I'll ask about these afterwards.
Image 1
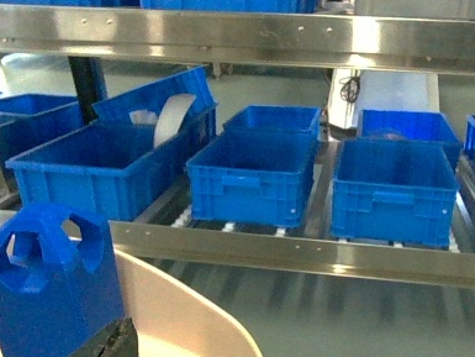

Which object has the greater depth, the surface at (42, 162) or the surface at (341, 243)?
surface at (42, 162)
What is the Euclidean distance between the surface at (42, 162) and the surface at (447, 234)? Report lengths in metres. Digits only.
1.13
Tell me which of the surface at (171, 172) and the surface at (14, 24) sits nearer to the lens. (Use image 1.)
surface at (14, 24)
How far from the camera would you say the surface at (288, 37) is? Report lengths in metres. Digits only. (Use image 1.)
1.03
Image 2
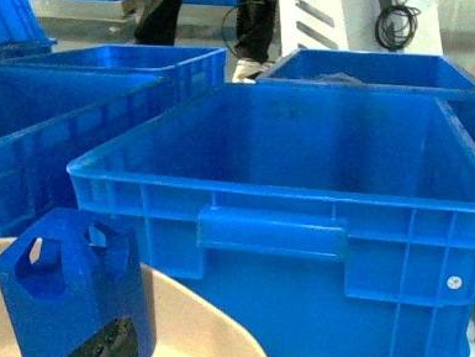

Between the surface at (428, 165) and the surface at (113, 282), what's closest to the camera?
surface at (113, 282)
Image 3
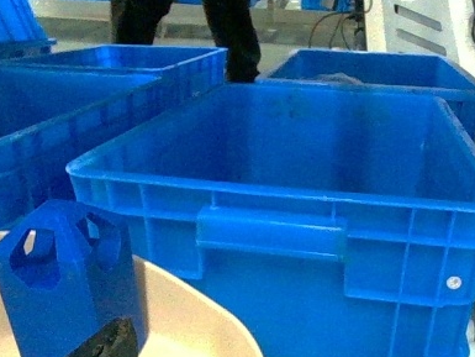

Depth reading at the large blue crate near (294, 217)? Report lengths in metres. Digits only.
0.33
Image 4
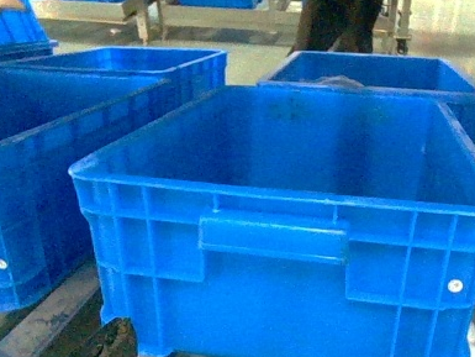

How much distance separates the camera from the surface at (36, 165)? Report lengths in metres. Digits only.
0.49
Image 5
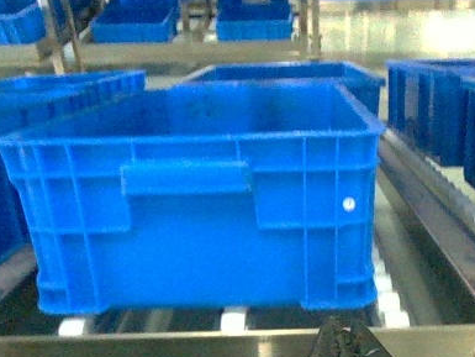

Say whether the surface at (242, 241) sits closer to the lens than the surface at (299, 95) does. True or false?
true
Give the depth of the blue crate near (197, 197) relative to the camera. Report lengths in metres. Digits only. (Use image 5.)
0.41
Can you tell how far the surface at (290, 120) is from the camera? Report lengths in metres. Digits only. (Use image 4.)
0.77
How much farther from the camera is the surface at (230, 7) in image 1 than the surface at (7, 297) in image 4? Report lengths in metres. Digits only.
0.63
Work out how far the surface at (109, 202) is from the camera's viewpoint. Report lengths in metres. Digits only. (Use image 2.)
0.38
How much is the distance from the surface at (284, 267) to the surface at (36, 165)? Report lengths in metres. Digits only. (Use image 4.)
0.27
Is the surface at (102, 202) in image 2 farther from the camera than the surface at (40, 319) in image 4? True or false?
false
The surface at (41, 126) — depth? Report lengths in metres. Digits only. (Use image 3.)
0.50
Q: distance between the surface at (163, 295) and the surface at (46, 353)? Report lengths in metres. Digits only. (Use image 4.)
0.11
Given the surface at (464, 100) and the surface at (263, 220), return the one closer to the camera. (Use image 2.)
surface at (263, 220)
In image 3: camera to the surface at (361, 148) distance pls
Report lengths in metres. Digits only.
0.74
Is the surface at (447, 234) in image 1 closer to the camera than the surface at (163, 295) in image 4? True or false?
false
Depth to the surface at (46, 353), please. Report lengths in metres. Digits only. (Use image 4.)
0.41
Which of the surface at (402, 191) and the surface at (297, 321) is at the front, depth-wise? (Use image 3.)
surface at (297, 321)
